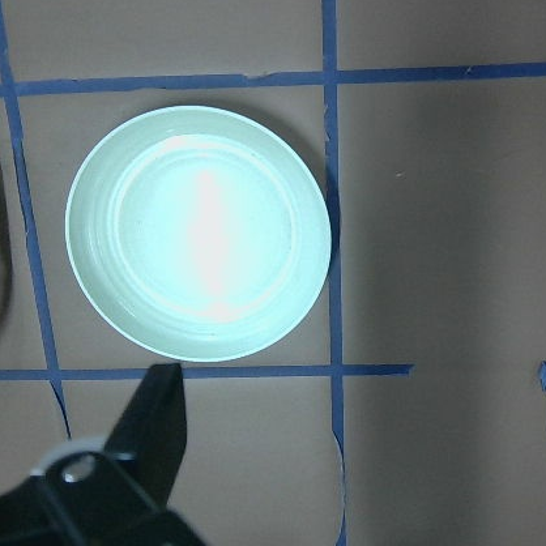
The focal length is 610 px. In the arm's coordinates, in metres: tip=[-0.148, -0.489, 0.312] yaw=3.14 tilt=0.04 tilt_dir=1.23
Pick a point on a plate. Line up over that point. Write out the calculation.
Plate: pixel (197, 222)
Where the gripper would land: (352, 181)
Error right in the picture ≈ -0.120 m
Error up in the picture ≈ -0.030 m
Picture right, in the arm's axes = (cos(yaw), sin(yaw)) = (cos(3.14), sin(3.14)) = (-1.000, 0.002)
Picture up, in the arm's axes = (-sin(yaw), cos(yaw)) = (-0.002, -1.000)
Move = error right * picture right + error up * picture up = -0.120 * (-1.000, 0.002) + (-0.030) * (-0.002, -1.000) = (0.120, 0.030) m
Goal = tip + move = (-0.148, -0.489) + (0.120, 0.030) = (-0.028, -0.459) m
Length of the move = sqrt(0.120^2 + 0.030^2) = 0.124 m
Lined up before the move (within 0.02 m)? 0.124 >= 0.02, so no
